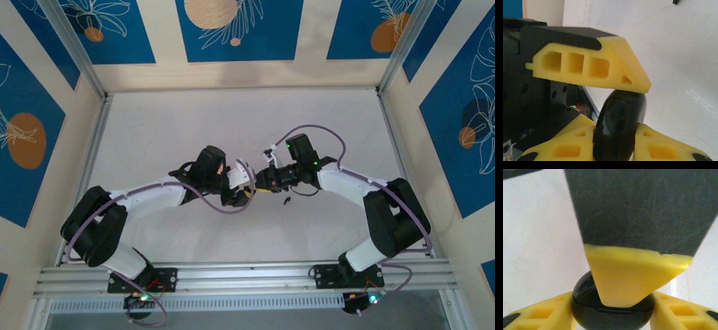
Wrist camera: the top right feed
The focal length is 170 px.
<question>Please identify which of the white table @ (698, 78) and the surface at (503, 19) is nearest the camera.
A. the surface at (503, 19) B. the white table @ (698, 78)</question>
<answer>A</answer>
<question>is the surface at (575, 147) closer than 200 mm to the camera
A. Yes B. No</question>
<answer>A</answer>
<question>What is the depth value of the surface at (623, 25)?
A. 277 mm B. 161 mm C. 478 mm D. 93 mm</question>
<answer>A</answer>
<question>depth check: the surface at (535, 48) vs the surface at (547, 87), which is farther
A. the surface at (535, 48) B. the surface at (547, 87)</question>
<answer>B</answer>
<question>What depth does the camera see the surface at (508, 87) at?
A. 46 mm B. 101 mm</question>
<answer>B</answer>
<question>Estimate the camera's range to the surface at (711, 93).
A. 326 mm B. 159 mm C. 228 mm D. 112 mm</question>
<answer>B</answer>
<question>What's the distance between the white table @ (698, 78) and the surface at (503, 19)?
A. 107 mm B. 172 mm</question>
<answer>B</answer>
